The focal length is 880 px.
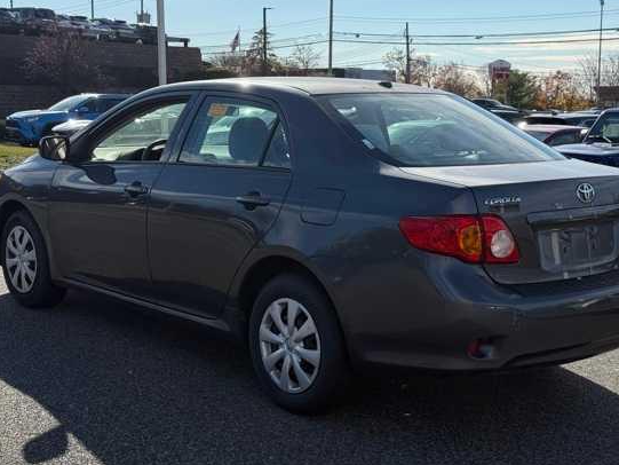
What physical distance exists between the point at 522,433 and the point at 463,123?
1.72 metres

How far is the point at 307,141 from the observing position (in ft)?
14.5

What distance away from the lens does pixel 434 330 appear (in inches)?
147

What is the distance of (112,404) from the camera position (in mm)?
4465

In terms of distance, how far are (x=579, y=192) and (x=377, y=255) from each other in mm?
988

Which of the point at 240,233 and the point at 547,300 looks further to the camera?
the point at 240,233

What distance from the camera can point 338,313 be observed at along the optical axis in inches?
160

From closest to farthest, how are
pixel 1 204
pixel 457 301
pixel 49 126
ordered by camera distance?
pixel 457 301
pixel 1 204
pixel 49 126

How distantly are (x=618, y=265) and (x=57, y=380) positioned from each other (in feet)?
9.79

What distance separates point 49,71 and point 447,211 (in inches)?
1573

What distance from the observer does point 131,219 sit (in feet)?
17.2

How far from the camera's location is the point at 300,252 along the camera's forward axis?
4.18 m

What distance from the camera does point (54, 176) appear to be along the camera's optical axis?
5.99 metres

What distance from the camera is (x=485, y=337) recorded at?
12.1 feet

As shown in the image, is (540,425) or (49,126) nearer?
(540,425)

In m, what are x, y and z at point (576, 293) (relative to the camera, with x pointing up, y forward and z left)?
(-0.27, 3.89, -1.18)

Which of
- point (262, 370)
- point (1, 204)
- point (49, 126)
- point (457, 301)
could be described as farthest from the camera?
point (49, 126)

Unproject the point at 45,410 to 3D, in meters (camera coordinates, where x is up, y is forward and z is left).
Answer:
(-0.88, 4.37, 1.30)

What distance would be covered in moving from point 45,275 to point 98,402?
6.17 ft

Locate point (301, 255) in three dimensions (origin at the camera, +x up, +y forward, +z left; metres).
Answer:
(-0.11, 4.18, 0.04)

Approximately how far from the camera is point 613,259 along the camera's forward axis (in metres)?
4.17

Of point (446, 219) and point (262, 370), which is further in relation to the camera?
point (262, 370)

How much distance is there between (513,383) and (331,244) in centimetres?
151
